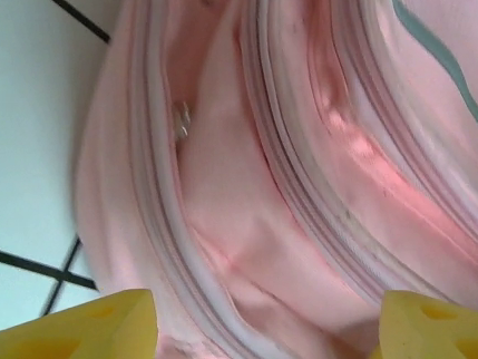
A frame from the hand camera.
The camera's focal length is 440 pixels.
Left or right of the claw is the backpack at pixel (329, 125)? right
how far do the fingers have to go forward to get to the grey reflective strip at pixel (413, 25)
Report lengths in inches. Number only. 3.5
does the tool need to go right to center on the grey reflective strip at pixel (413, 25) yes
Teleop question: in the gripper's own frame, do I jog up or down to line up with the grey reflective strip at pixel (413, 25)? up
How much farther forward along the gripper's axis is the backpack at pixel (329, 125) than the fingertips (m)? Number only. 0.059
